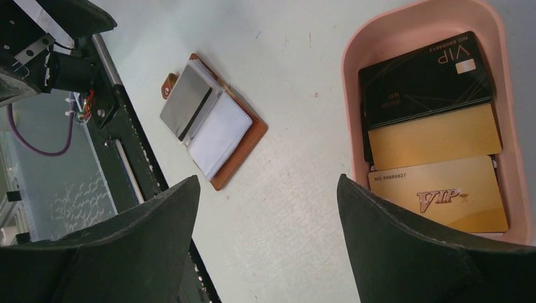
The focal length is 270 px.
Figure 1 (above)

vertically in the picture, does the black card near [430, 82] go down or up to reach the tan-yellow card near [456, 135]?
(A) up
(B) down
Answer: B
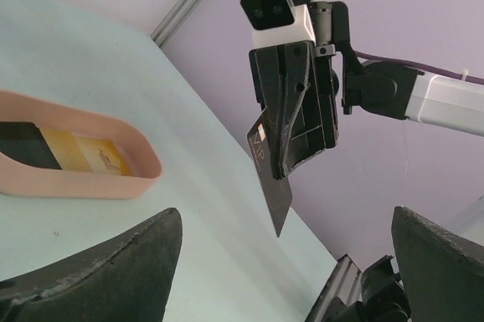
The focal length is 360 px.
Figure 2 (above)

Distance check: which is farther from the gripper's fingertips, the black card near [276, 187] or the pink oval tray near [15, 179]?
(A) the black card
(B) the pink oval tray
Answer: B
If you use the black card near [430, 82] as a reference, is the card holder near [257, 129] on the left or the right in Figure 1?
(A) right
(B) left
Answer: B
